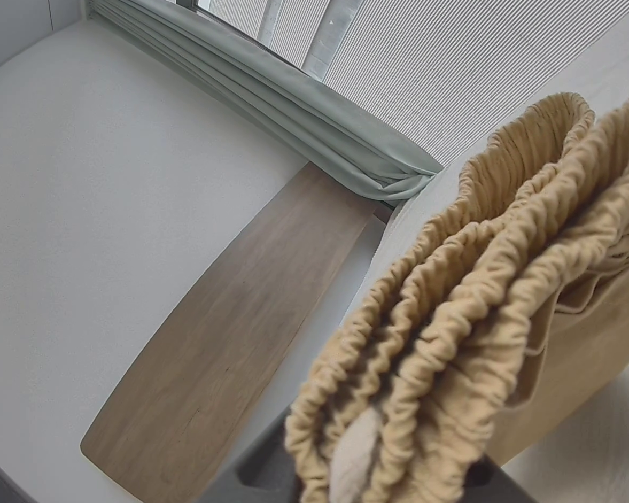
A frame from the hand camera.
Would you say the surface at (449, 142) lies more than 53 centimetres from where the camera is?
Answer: yes
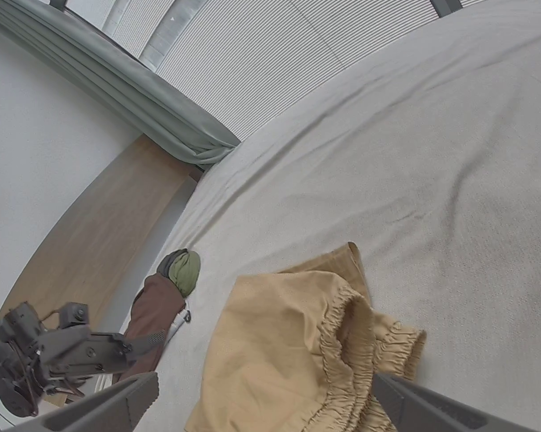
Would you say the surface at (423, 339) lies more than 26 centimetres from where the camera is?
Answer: no
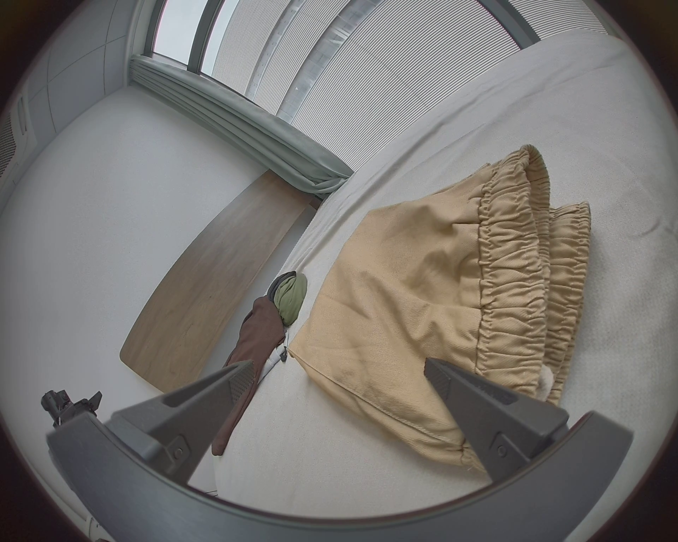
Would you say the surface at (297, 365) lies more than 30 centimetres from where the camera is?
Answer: no
